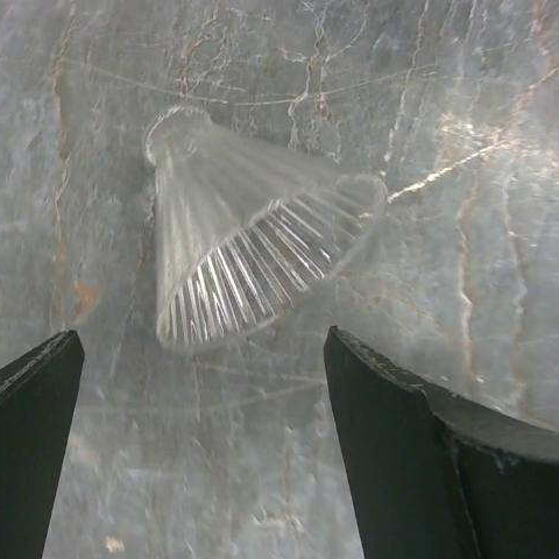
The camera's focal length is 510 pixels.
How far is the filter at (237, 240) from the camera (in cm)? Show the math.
True span ~ 10.0 cm
Opposite edges: (195, 349), (275, 145)
Span in pixels = sqrt((275 - 195)**2 + (349 - 145)**2) = 219 px
Depth = focal length * true span / span in pixels = 510 * 10.0 / 219 = 23.3 cm
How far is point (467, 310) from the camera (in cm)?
21.4
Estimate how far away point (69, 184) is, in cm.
24.2
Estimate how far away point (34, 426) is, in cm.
10.9
